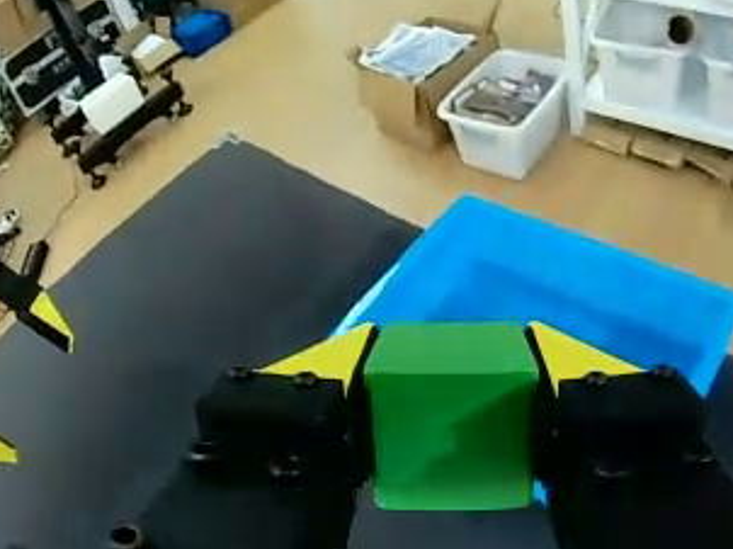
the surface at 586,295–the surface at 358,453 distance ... 31.6 centimetres
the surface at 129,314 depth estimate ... 51.9 centimetres
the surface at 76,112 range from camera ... 240.0 centimetres
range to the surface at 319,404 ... 8.6 centimetres
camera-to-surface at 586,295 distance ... 36.5 centimetres
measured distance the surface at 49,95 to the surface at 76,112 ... 67.6 centimetres
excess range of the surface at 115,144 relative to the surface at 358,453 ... 203.7 centimetres
